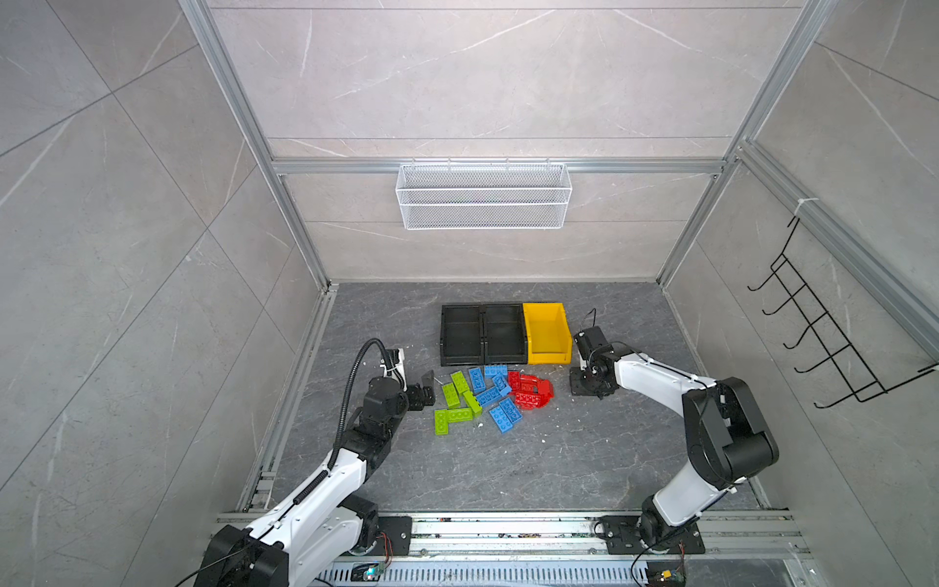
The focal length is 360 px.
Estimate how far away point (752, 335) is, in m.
0.89
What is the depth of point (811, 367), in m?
0.69
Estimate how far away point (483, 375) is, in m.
0.98
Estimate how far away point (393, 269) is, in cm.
123.5
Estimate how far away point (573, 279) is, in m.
1.27
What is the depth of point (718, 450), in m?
0.46
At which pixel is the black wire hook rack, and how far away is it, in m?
(866, 386), 0.589 m
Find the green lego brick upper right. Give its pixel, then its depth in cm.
(460, 383), 96.3 cm
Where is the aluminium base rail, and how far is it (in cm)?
(786, 548), 73.7 cm
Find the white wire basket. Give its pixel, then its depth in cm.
(542, 201), 95.7 cm
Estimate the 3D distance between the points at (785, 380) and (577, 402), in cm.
45.7
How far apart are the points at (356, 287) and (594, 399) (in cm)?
84.2
